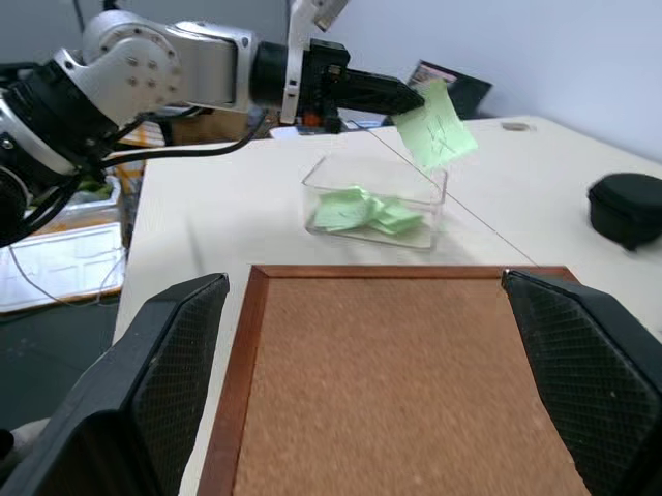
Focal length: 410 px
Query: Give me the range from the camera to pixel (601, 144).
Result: I'd say 0.703m.
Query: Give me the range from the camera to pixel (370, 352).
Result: I'd say 0.284m.
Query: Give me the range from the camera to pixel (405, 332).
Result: I'd say 0.301m.
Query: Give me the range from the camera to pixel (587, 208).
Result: I'd say 0.498m.
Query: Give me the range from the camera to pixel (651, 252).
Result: I'd say 0.416m.
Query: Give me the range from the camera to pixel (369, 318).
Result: I'd say 0.313m.
